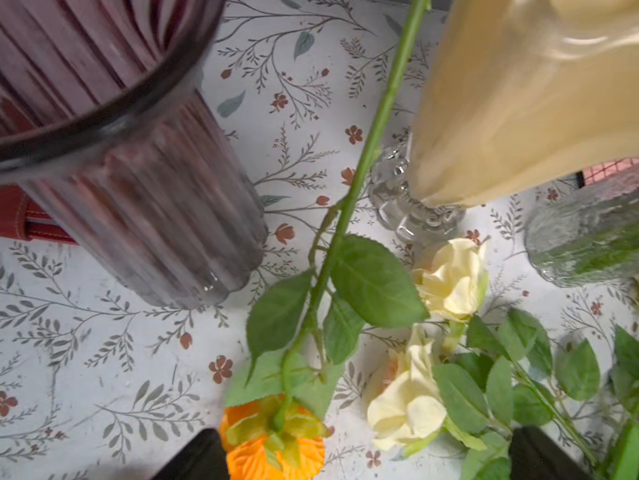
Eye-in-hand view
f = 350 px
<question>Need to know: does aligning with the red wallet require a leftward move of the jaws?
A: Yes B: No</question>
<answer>A</answer>
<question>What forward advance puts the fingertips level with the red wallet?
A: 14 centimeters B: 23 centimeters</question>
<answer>A</answer>
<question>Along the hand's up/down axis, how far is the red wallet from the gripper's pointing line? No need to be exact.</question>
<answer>1 centimeter up</answer>
